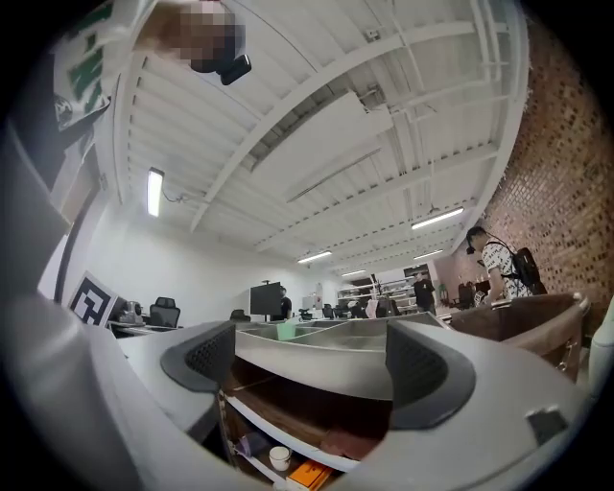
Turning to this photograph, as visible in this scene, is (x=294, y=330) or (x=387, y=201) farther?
(x=387, y=201)

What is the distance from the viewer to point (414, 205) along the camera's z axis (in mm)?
2711

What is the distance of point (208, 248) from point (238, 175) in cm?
221.5

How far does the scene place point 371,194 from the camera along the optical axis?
228.3 centimetres

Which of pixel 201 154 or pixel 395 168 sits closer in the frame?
pixel 201 154

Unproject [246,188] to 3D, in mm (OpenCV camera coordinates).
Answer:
(-1005, -962, 2167)

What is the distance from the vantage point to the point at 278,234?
142.16 inches

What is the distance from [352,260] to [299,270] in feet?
6.624

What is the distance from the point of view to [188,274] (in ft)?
8.788

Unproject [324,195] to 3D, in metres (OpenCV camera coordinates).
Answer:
(0.303, -0.919, 2.458)

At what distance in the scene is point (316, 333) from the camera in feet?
1.272

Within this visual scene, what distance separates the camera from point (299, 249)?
4.678m

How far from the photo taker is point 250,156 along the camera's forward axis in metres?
1.654

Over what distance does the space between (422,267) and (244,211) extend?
542.0cm

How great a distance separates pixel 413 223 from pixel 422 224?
20.7 cm

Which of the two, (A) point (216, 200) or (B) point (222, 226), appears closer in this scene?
(A) point (216, 200)

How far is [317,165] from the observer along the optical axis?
4.960 feet
